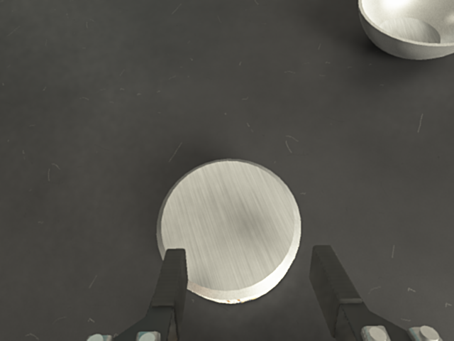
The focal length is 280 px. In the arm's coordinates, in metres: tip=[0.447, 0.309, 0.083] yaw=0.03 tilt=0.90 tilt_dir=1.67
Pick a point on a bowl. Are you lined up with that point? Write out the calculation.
Bowl: pixel (410, 25)
Spot straight below the gripper: (249, 271)
Gap right in the image: about 0.166 m
Gap up in the image: about 0.224 m
Image right, in the arm's axes = (cos(yaw), sin(yaw)) = (cos(0.03), sin(0.03)) = (1.000, 0.030)
Image up, in the arm's axes = (-sin(yaw), cos(yaw)) = (-0.030, 1.000)
Move = gap right * image right + gap up * image up = 0.166 * (1.000, 0.030) + 0.224 * (-0.030, 1.000) = (0.159, 0.229) m
New position = tip + move = (0.447, 0.309) + (0.159, 0.229) = (0.606, 0.538) m
Distance to move = sqrt(0.159^2 + 0.229^2) = 0.279 m
Lined up (within 0.02 m)? 0.279 >= 0.02, so no
